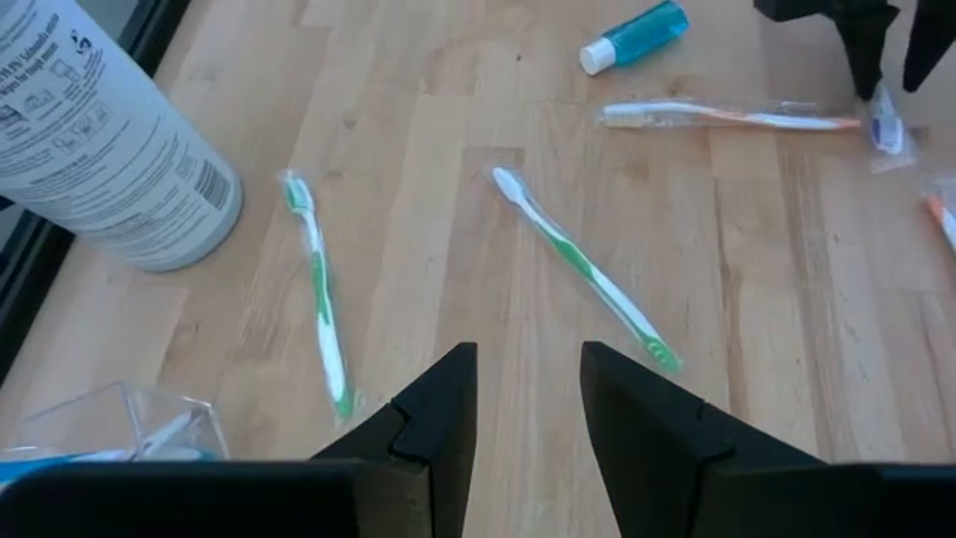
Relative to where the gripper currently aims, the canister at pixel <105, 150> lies 21.5 centimeters to the left and 3.0 centimeters up.
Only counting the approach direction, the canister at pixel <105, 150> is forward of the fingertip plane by 17.0 centimeters.
